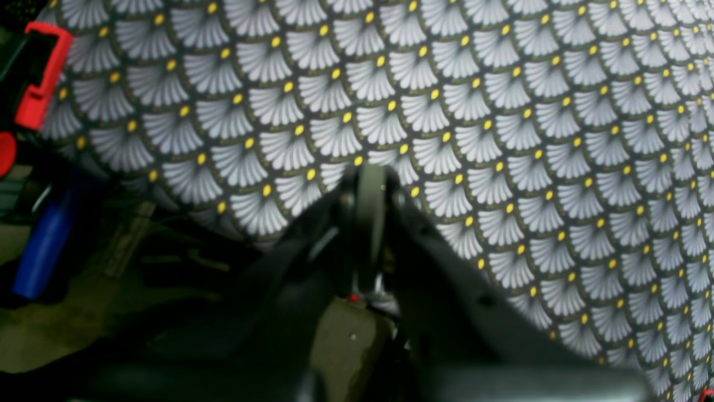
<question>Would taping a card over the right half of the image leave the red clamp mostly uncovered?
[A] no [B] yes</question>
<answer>B</answer>
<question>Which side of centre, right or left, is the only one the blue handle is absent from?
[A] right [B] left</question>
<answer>A</answer>
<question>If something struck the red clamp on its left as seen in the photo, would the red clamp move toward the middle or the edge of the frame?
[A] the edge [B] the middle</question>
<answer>B</answer>
